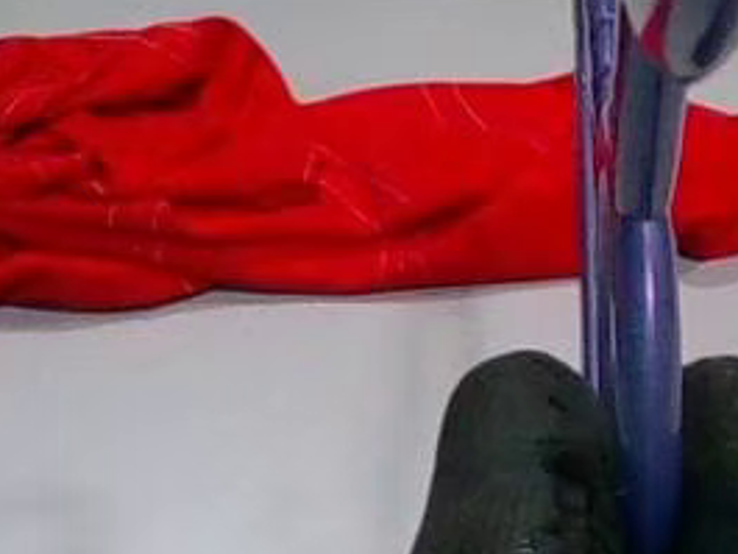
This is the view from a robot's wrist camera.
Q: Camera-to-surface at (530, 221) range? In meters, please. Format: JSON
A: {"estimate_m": 0.398}
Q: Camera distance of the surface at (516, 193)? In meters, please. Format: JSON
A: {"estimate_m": 0.406}
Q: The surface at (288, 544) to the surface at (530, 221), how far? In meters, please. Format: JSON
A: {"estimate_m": 0.156}
